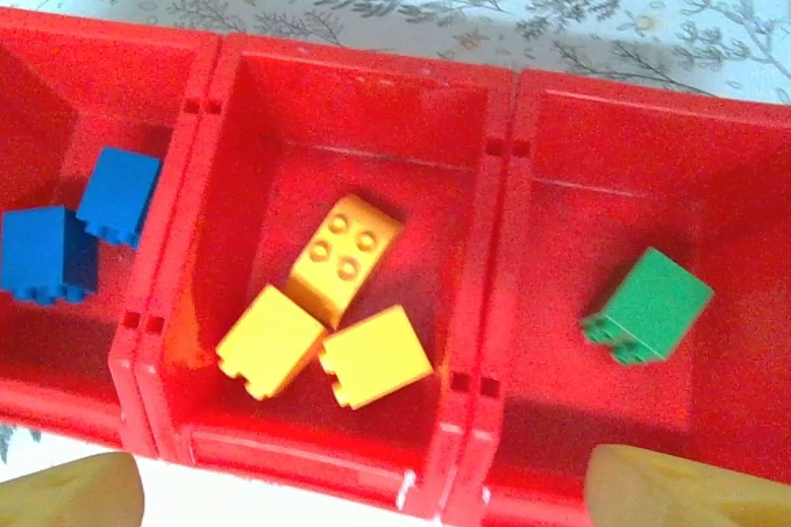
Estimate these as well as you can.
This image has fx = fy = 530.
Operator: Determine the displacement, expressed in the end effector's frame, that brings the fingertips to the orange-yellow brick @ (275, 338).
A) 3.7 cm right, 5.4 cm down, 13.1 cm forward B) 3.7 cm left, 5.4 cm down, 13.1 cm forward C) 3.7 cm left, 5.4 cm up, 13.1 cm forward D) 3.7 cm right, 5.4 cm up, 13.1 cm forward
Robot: B) 3.7 cm left, 5.4 cm down, 13.1 cm forward
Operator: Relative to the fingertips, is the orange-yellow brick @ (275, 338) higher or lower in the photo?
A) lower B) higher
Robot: B) higher
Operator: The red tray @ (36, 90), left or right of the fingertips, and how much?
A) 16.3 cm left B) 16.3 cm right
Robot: A) 16.3 cm left
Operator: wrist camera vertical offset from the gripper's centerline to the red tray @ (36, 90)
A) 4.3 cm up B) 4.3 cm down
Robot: A) 4.3 cm up
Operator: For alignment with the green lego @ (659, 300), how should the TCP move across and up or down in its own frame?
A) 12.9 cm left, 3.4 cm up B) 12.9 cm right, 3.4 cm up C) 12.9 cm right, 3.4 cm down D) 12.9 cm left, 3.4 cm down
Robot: C) 12.9 cm right, 3.4 cm down
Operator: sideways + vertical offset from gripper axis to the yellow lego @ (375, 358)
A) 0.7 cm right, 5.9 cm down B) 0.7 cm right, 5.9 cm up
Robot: A) 0.7 cm right, 5.9 cm down
